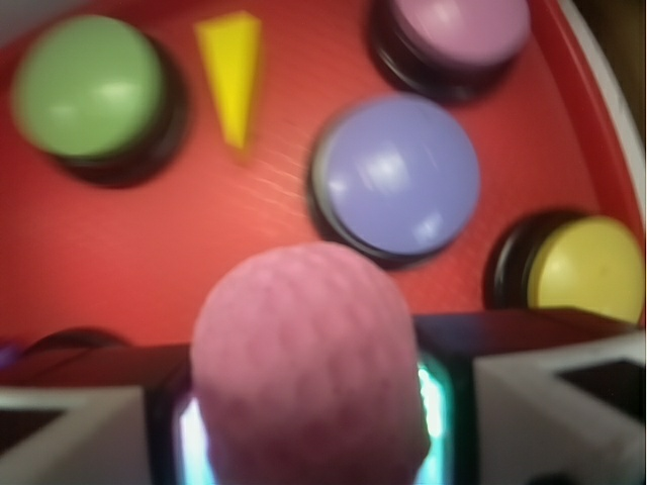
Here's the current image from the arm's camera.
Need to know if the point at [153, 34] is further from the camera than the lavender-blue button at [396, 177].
Yes
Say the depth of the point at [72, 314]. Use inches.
Maybe 7.0 in.
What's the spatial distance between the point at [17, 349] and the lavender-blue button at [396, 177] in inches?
~8.7 in
